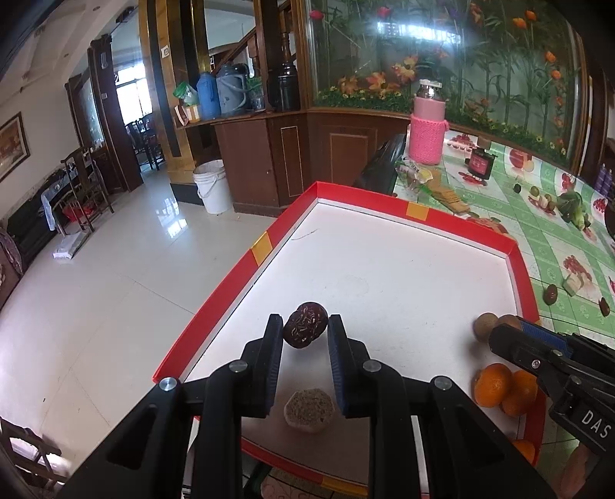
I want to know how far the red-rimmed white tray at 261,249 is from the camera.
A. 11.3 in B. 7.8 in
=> B
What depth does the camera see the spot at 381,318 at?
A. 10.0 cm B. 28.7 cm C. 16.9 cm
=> C
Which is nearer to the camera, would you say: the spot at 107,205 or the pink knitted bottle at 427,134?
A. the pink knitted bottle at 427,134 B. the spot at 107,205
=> A
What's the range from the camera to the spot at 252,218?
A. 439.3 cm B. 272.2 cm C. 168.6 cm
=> C
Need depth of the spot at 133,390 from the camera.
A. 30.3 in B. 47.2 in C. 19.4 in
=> A
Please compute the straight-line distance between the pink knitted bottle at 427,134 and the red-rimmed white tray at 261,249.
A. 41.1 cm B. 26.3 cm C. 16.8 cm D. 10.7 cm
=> A
